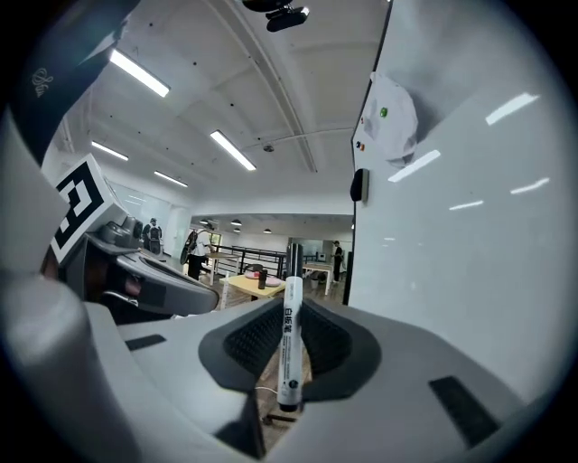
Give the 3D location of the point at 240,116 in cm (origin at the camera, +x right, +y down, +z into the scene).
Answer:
(-97.3, -222.6, 204.6)

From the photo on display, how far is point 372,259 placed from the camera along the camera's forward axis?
0.349m

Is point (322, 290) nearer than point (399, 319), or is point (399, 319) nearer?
point (399, 319)

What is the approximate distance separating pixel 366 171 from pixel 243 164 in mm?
2836

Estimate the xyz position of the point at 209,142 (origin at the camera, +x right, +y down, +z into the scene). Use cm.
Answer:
(-197.4, -218.3, 265.2)

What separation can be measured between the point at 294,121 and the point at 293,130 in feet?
0.701

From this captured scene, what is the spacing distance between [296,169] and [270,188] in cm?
88.8

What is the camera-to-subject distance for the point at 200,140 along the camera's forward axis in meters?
2.583

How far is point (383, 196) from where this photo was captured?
31.2 centimetres

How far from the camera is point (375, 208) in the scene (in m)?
0.360

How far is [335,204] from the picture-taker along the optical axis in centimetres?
314.0

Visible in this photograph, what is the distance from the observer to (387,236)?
0.284 metres

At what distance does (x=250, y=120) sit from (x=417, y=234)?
3112 millimetres

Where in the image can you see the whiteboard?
[469,226]

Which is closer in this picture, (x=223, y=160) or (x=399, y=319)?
(x=399, y=319)

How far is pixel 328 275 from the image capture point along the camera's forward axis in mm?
3487

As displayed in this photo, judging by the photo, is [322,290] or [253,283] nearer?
[253,283]

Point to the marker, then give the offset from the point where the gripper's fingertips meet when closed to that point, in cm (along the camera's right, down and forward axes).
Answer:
(290, 354), offset (0.6, 5.2, -1.2)

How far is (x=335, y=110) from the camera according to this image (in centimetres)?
171.3
